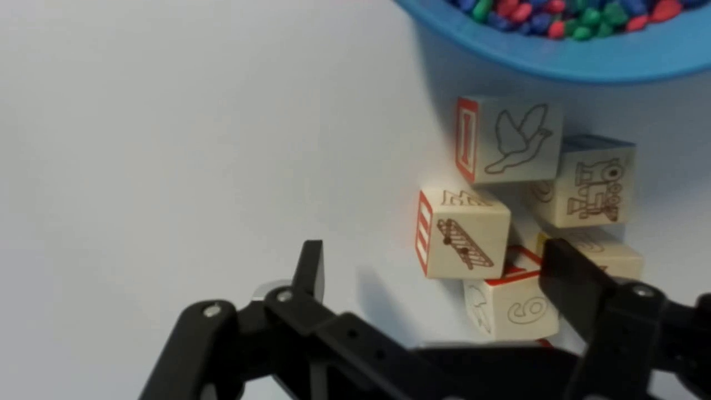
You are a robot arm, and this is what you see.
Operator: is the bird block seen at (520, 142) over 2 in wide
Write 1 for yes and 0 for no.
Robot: 0
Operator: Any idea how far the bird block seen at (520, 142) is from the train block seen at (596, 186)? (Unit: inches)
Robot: 1.4 in
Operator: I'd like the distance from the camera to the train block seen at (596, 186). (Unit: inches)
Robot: 5.9 in
